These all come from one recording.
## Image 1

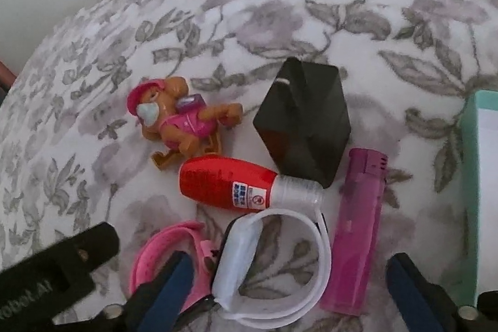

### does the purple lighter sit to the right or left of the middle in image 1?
right

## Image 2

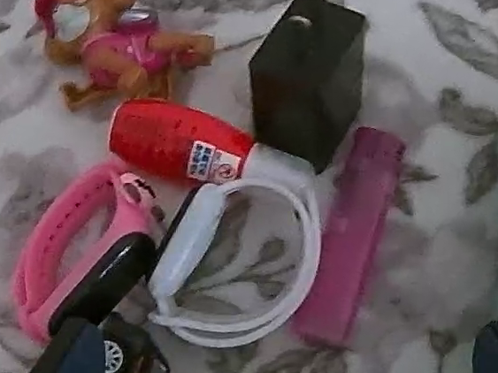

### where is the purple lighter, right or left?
right

